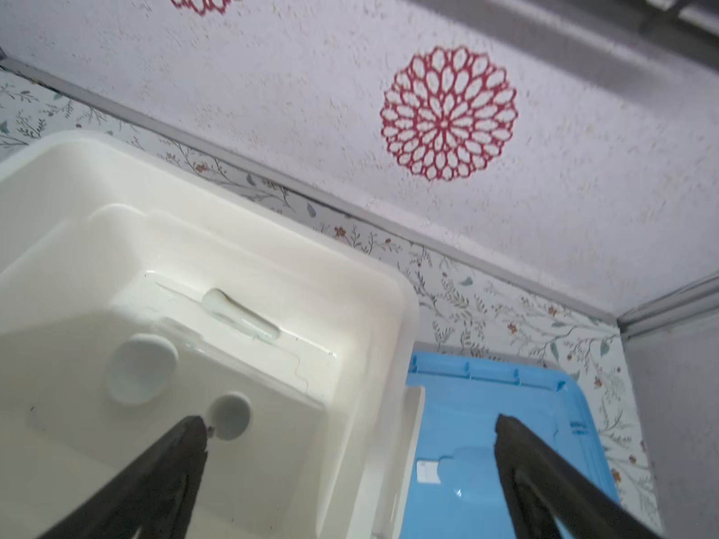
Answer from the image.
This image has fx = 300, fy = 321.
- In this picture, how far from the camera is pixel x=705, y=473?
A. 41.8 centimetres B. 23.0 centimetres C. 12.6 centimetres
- A
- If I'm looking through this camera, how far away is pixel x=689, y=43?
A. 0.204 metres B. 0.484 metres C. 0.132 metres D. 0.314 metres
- A
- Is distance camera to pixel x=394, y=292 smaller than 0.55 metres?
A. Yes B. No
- A
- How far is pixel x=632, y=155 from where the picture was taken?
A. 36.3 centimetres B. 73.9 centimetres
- A
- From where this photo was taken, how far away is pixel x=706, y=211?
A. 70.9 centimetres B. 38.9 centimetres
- B
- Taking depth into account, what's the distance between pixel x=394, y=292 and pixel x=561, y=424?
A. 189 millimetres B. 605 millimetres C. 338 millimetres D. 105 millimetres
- C
